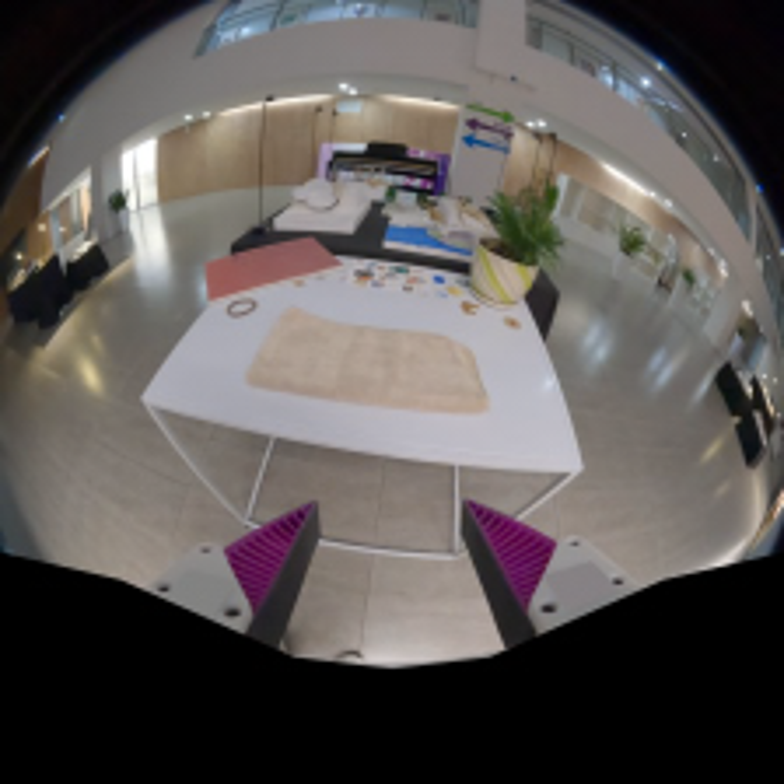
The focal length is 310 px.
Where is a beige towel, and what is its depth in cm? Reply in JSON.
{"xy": [369, 362], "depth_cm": 52.5}
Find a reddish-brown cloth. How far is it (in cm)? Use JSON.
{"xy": [267, 264], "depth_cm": 76.4}
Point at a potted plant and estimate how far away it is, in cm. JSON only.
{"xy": [519, 239], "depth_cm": 60.2}
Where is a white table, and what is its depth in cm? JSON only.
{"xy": [246, 411], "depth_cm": 44.7}
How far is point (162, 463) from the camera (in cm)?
110.6
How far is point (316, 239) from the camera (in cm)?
98.2
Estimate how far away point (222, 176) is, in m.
4.245
